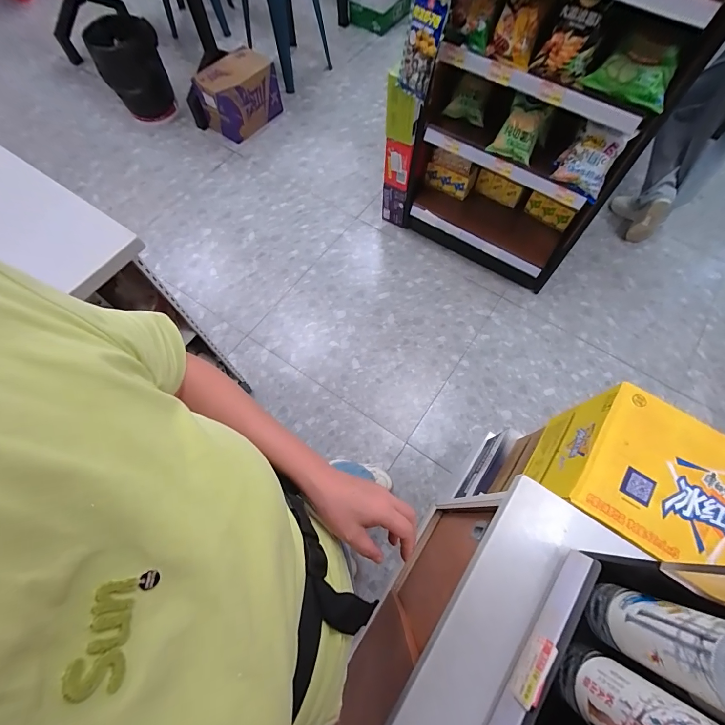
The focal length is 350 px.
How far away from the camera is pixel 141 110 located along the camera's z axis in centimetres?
205.3

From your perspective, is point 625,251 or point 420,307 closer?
point 420,307

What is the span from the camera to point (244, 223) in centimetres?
174.7

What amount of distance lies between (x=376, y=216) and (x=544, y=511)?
164.2cm

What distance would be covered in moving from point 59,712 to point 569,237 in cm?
169.5

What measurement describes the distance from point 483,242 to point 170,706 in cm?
163.1

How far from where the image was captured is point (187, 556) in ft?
0.605

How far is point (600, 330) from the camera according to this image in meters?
1.493

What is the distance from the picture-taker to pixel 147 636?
162 millimetres

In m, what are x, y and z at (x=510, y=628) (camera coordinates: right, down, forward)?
(0.173, 0.310, 0.383)

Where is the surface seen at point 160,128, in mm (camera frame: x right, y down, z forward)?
(-1120, -1301, 2063)

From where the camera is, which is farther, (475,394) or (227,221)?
(227,221)

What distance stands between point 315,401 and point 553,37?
1.329 m

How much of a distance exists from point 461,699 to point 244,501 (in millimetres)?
370

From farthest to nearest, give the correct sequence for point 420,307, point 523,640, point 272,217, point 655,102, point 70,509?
1. point 272,217
2. point 420,307
3. point 655,102
4. point 523,640
5. point 70,509

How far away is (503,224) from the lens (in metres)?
1.548

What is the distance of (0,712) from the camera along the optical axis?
11.6cm

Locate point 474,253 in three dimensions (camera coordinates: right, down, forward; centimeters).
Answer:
(51.1, -48.5, 157.6)

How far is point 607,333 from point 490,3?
1.231 m

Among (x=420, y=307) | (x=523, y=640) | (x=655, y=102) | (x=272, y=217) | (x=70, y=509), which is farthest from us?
(x=272, y=217)

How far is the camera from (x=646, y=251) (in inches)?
68.13

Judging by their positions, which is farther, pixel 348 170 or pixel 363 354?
pixel 348 170

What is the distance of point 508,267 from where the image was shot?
1.523 meters
